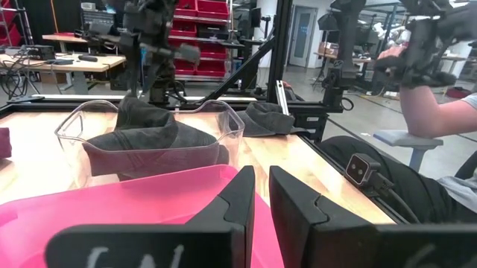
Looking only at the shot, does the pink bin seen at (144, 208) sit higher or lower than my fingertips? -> The pink bin seen at (144, 208) is lower in the shot.
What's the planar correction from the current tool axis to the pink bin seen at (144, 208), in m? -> It's 0.126 metres left and 0.125 metres down in the gripper's frame.
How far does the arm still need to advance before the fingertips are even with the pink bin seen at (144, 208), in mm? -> Looks like 147 millimetres.
